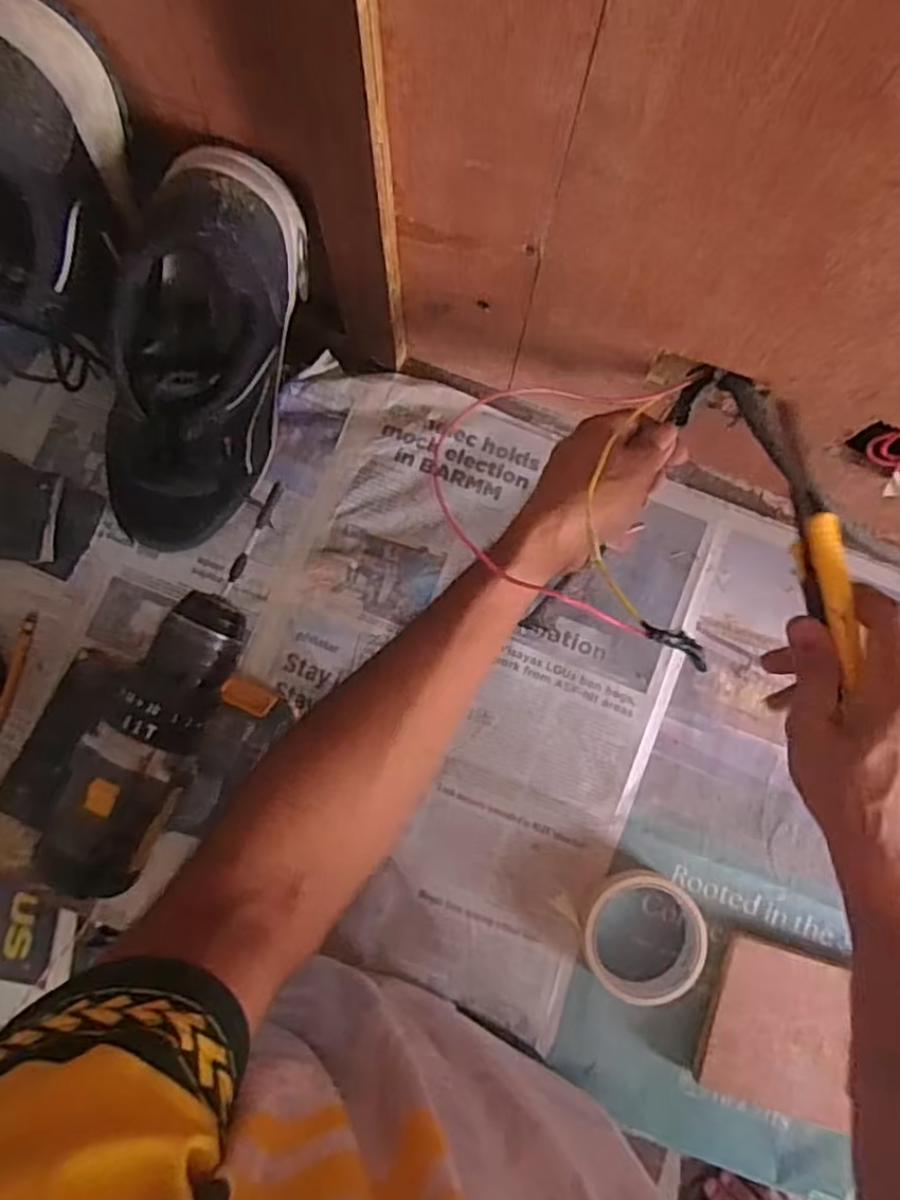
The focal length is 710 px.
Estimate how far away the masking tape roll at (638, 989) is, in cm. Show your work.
Edge pixels: (644, 869), (644, 1007)
Actual span across the view: about 10.5 cm
Span in the image = 1007 - 869 = 138 px
Distance = focal length * actual span / span in the image = 710 * 10.5 / 138 = 54.0 cm
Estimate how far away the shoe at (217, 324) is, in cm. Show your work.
Edge pixels: (238, 150), (153, 549)
Actual span across the view: about 26.9 cm
Span in the image = sqrt((238 - 153)^2 + (549 - 150)^2) = 408 px
Distance = focal length * actual span / span in the image = 710 * 26.9 / 408 = 46.8 cm
